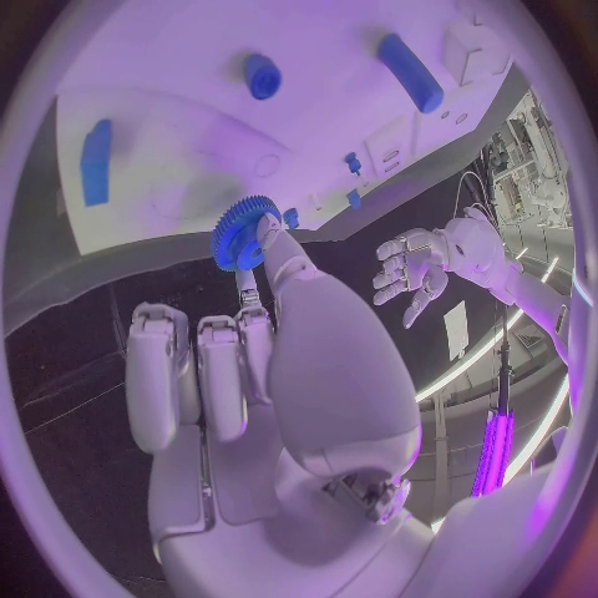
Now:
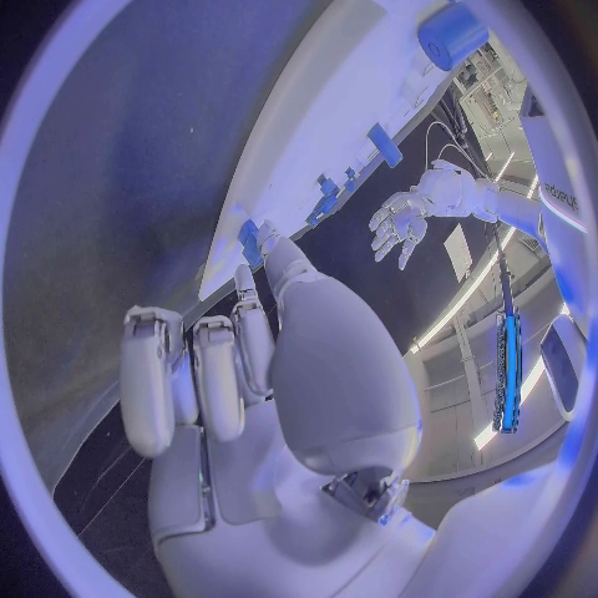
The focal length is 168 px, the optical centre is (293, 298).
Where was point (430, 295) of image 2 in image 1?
[418, 365]
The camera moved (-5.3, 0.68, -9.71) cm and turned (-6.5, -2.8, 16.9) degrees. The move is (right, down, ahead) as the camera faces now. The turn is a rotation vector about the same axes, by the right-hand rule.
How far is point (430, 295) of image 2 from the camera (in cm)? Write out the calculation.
In image 1: (418, 365)
Lens distortion: too large to triangulate
Estimated depth ≈ 104.3 cm
